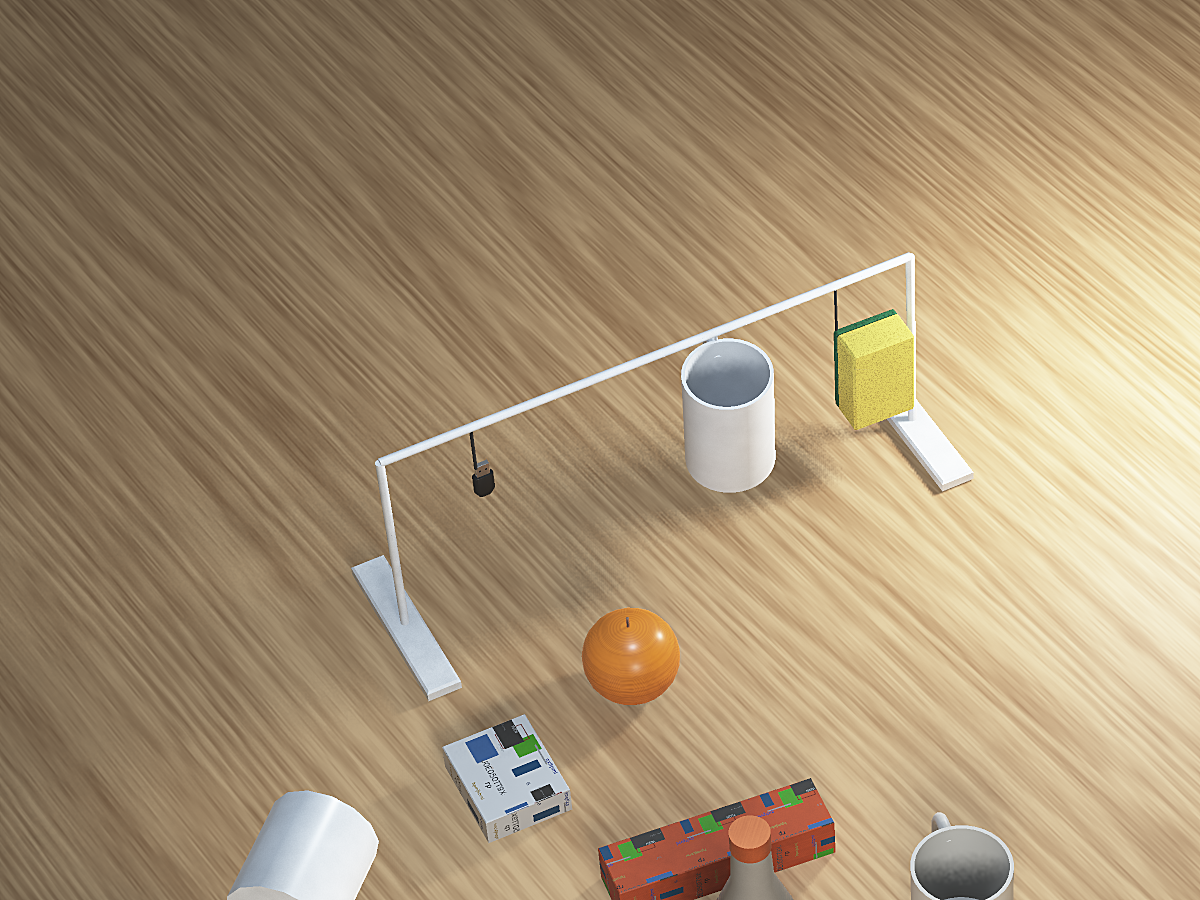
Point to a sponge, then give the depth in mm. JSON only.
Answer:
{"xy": [874, 369], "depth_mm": 3178}

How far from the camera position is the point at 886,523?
10.609 ft

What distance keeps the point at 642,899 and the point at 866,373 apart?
1.658 ft

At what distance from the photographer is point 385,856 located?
3.02m

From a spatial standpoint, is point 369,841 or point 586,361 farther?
point 586,361

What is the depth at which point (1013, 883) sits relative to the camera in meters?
2.87

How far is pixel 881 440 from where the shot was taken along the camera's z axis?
3.30m

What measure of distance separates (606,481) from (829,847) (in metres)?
0.45

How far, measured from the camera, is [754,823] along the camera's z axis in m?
2.73

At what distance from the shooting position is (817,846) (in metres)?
2.98

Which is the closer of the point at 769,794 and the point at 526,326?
the point at 769,794

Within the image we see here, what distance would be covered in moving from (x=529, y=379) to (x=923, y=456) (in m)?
0.36

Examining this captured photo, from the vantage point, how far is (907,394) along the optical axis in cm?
321.7

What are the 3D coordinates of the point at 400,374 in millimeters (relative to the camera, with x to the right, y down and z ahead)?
(-177, -67, 3398)

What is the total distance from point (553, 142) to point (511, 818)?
822 mm

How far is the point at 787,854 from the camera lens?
2.97 metres

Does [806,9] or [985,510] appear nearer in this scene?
[985,510]

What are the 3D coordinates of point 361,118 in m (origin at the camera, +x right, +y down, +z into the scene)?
(-0.227, -0.315, 3.641)
